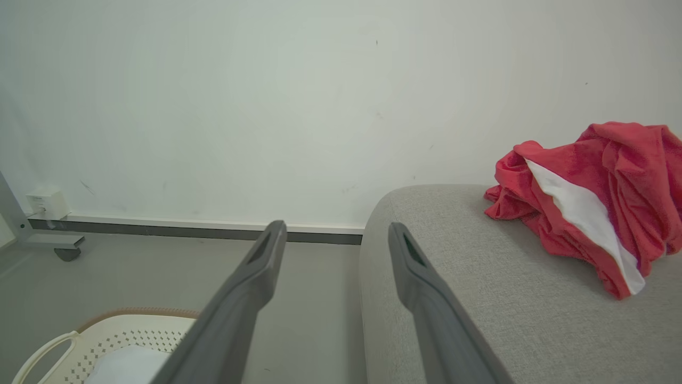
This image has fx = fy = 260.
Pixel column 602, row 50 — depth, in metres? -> It's about 0.593 metres away.
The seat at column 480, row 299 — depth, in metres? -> It's about 0.277 metres away.
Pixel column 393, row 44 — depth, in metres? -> It's about 0.610 metres away.
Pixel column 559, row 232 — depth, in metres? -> It's about 0.283 metres away.
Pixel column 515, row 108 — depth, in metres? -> It's about 0.671 metres away.
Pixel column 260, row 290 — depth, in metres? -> It's about 0.083 metres away.
